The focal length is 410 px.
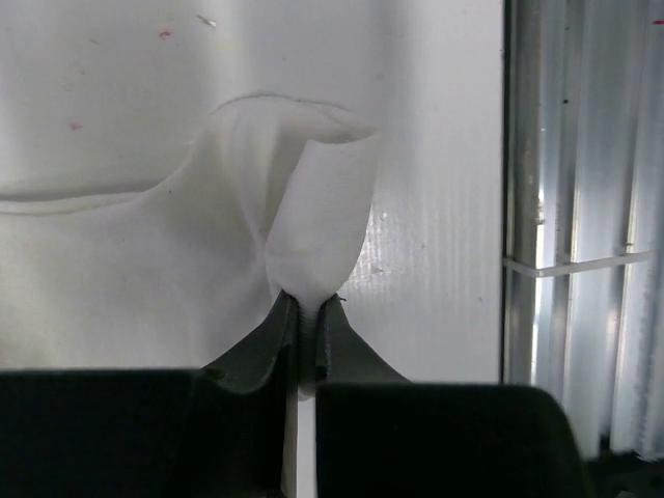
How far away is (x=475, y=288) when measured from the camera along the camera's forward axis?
6.88 inches

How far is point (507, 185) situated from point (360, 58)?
0.080m

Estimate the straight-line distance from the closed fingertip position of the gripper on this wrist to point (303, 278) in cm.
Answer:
1.5

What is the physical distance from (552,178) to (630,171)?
0.038 meters

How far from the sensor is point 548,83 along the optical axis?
0.161 metres

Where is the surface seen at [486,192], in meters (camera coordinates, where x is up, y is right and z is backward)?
(0.024, 0.064, -0.167)

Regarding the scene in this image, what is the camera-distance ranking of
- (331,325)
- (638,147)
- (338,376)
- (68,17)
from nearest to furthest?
(338,376) < (331,325) < (68,17) < (638,147)

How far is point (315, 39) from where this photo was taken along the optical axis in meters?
0.143

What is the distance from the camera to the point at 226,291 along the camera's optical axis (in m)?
0.152

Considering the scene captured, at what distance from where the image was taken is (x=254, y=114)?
141mm

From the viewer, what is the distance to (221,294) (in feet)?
0.500

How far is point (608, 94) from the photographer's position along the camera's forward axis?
6.53 inches

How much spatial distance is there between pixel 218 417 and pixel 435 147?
0.467 feet

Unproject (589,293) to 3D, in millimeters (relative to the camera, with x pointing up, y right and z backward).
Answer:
(-19, 118, -183)

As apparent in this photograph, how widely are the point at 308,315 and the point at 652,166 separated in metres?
0.168

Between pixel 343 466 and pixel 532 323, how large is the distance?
178mm

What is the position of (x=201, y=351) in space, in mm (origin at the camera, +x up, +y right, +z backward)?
(-38, -50, -157)

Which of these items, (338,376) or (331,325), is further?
(331,325)

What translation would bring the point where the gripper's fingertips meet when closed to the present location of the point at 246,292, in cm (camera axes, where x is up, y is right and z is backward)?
(0.2, -2.6, -0.4)

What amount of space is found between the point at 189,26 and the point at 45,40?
45 millimetres

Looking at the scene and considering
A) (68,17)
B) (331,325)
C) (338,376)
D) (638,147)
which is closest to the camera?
(338,376)

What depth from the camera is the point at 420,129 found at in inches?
6.15

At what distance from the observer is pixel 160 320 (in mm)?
152

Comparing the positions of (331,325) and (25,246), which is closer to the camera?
(331,325)

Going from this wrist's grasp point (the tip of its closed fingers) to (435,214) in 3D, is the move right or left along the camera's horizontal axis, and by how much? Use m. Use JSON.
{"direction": "right", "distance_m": 0.048}

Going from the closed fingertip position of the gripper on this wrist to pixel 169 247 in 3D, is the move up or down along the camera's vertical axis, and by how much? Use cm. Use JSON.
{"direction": "up", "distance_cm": 1.9}
